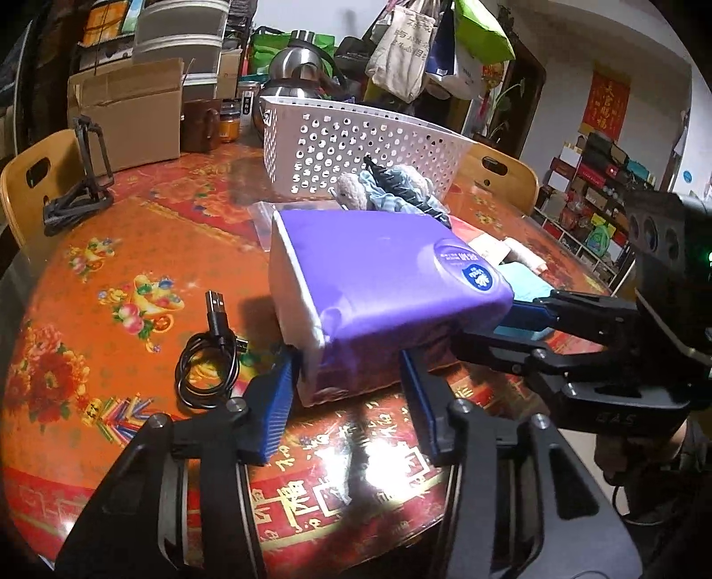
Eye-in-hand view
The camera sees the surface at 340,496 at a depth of 10cm.
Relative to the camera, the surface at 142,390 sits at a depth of 12cm.
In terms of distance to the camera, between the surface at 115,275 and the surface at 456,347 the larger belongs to the surface at 115,275.
